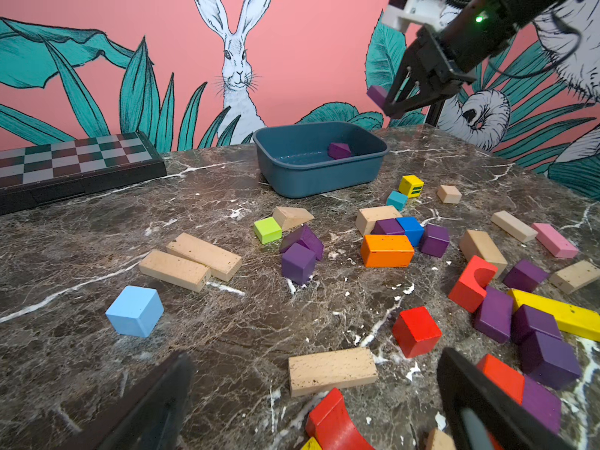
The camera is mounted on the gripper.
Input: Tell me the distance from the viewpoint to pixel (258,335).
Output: 249 mm
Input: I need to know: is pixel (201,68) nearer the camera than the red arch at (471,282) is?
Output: nope
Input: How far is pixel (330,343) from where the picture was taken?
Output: 246 mm
